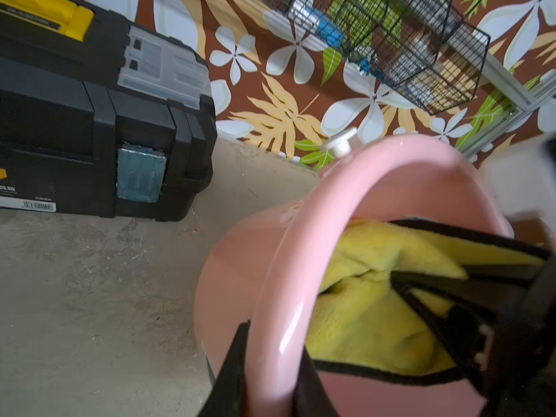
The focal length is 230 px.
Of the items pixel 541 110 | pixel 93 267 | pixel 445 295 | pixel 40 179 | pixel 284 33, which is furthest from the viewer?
pixel 541 110

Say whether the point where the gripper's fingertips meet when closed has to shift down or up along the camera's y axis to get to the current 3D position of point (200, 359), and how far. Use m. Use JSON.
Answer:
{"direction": "down", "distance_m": 0.123}

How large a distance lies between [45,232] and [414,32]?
2.259 ft

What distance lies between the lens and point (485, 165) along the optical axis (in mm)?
128

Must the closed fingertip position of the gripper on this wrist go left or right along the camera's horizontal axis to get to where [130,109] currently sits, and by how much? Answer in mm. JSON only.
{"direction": "left", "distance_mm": 139}

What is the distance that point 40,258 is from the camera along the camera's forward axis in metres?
0.26

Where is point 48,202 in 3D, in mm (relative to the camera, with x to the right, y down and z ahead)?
(-274, -6, 267)

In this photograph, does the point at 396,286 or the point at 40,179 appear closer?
the point at 396,286

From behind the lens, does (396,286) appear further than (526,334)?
Yes

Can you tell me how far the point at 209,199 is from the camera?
16.85 inches

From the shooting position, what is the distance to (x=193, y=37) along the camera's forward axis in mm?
432

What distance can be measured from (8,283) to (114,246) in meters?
0.10

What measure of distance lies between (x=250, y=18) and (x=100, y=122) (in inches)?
13.86

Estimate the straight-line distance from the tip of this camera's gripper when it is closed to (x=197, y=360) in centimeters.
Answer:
24.3

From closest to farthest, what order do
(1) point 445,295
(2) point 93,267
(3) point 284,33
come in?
1. (1) point 445,295
2. (2) point 93,267
3. (3) point 284,33

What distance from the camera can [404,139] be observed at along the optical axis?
9.8 centimetres

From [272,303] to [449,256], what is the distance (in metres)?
0.15

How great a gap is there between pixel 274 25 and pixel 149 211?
0.39 meters

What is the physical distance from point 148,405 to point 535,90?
98.9 cm

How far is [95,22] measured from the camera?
0.25 m

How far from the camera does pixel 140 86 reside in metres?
0.23

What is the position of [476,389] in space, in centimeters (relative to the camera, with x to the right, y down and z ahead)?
(11.3, 9.7, 13.9)

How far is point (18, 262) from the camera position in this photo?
24.7 centimetres

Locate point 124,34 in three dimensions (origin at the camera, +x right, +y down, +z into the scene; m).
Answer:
(-0.183, -0.194, 0.268)

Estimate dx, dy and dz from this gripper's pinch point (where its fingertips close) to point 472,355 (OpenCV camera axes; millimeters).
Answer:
(121, 34, 52)

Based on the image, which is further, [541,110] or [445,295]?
[541,110]

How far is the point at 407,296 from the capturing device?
0.18 m
